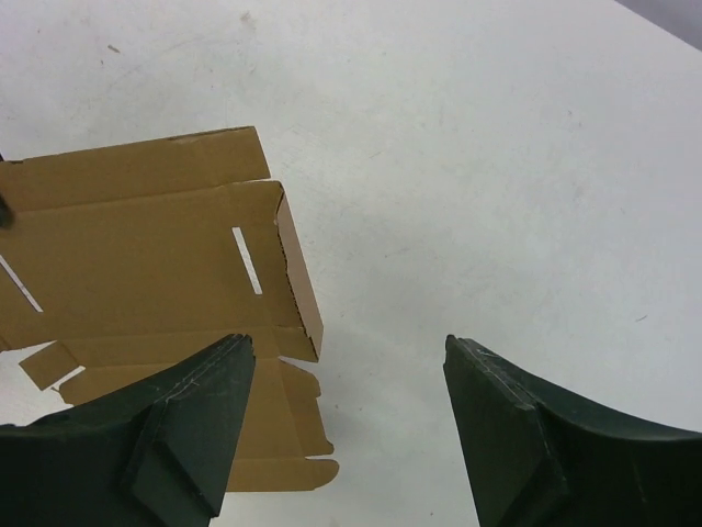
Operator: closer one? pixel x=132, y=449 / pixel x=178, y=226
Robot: pixel x=132, y=449
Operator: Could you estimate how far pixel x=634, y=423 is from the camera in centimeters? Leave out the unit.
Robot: 6.2
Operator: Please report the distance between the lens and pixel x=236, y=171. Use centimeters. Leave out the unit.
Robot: 18.3
